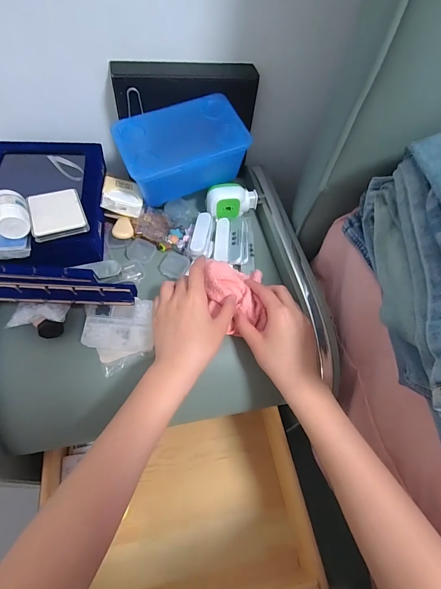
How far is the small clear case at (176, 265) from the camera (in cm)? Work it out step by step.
Opposite edges: (181, 254), (167, 278)
Physical size ≈ 4.0 cm
Size in the image = √((181 − 167)² + (278 − 254)²) = 28 px
Focal length ≈ 300 px
Distance = focal length × physical size ÷ size in the image = 300 × 4.0 ÷ 28 = 42.9 cm
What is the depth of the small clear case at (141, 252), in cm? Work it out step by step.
Opposite edges: (128, 245), (153, 258)
Physical size ≈ 4.0 cm
Size in the image = √((153 − 128)² + (258 − 245)²) = 28 px
Distance = focal length × physical size ÷ size in the image = 300 × 4.0 ÷ 28 = 42.9 cm
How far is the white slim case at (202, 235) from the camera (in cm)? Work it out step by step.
Opposite edges: (203, 212), (199, 256)
Physical size ≈ 6.4 cm
Size in the image = √((203 − 199)² + (256 − 212)²) = 44 px
Distance = focal length × physical size ÷ size in the image = 300 × 6.4 ÷ 44 = 43.6 cm
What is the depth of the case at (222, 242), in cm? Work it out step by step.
Opposite edges: (222, 218), (220, 261)
Physical size ≈ 6.5 cm
Size in the image = √((222 − 220)² + (261 − 218)²) = 43 px
Distance = focal length × physical size ÷ size in the image = 300 × 6.5 ÷ 43 = 45.3 cm
